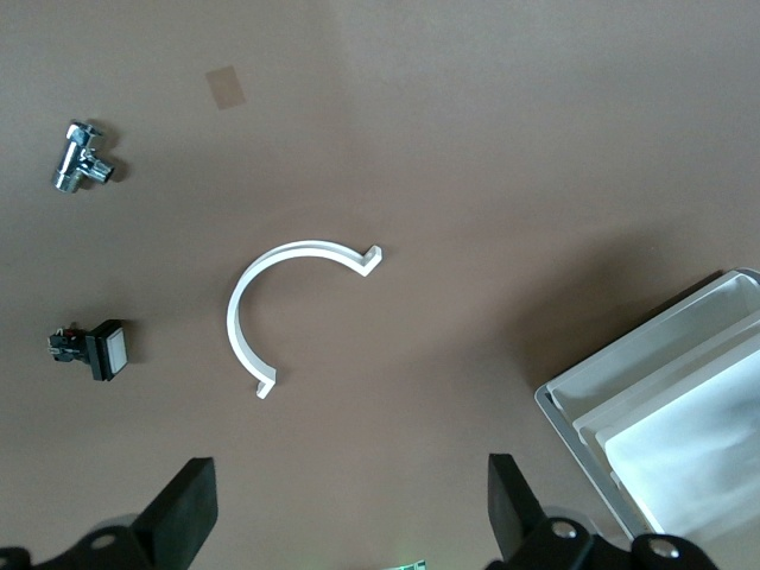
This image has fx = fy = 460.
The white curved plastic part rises 0.8 inches from the table.
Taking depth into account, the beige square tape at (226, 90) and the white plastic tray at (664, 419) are 18.5 inches apart.
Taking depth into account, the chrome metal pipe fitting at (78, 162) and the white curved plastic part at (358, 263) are 9.6 inches apart.
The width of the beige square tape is 0.9 inches.
